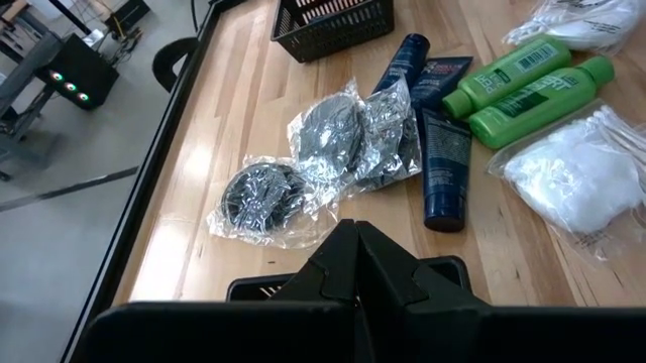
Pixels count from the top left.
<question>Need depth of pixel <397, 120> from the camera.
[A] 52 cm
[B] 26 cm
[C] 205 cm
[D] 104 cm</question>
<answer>[B] 26 cm</answer>
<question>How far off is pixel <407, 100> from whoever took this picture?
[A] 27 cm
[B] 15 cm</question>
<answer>[A] 27 cm</answer>
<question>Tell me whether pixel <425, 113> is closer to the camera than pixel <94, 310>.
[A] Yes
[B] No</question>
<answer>[A] Yes</answer>
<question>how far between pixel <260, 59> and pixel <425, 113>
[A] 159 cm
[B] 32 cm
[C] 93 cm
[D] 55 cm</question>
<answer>[B] 32 cm</answer>
